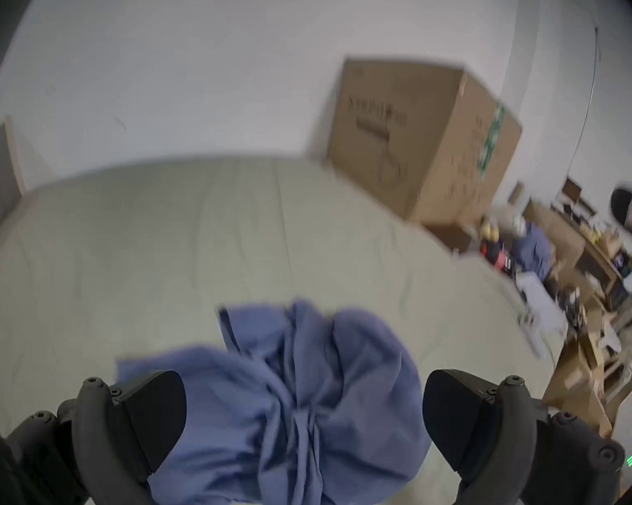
Q: distance between the spot at pixel <248, 259> and the short-sleeved shirt near <295, 409>? Give it in cm. Just the number. -> 27.2
Can you tell how far the short-sleeved shirt near <295, 409> is from the camera? Give it in cm. Just the number. -> 22.1
Say the depth of the spot at pixel <311, 90>. Give it in cm. Just the number. -> 85.0
If you measured straight from the spot at pixel <272, 166> to the spot at pixel <138, 349> with a ruler, what would you get? Give it in cm. Just the number. -> 75.4
Please tell me the depth of the spot at pixel <263, 119> as seen from the camera. Give it in cm. Just the number. -> 85.6
What distance separates the spot at pixel <247, 341> from the camera? Give it in cm. Just the number. -> 27.5
Tell me the distance from the viewpoint to the spot at pixel <262, 211>. Give it in cm. Just the number. -> 55.3
distance from camera to the spot at pixel <272, 166>? Give it in cm. Just the number. -> 82.9
